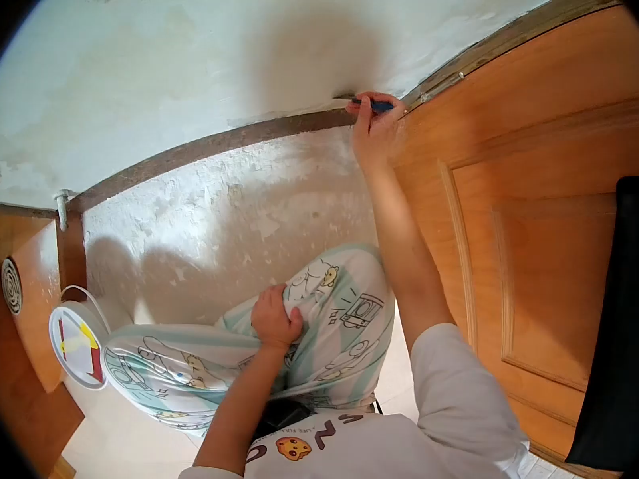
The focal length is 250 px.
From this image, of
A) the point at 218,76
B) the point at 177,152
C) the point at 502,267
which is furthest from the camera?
the point at 177,152

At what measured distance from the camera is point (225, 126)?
1.206 ft

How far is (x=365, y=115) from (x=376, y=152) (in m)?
0.053

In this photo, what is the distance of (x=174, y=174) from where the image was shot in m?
0.459

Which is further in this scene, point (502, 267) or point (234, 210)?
point (234, 210)

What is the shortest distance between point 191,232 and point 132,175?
18.3 centimetres

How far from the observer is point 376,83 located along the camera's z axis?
354 mm

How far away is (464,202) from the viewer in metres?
0.395

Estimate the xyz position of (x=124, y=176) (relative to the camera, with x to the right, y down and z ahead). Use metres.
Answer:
(-0.392, -0.124, 0.365)

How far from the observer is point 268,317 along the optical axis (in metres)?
0.394

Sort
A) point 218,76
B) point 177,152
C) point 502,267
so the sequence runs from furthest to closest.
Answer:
point 177,152 → point 502,267 → point 218,76

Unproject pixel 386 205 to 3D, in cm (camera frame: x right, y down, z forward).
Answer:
(9.5, -4.9, 33.5)

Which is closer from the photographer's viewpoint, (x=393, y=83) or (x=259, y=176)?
(x=393, y=83)

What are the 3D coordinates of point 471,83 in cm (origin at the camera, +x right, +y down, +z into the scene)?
(24.0, -25.1, 27.6)

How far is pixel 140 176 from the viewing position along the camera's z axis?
1.310ft

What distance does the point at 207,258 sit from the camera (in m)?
0.485

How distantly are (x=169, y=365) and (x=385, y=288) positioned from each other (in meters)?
0.370

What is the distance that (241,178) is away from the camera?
0.499 m

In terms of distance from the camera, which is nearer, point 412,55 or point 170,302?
point 412,55

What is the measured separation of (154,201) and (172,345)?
311 mm

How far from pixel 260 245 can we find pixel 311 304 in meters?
0.193

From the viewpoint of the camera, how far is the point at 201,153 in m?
0.447

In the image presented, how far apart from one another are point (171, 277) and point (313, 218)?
34.6cm
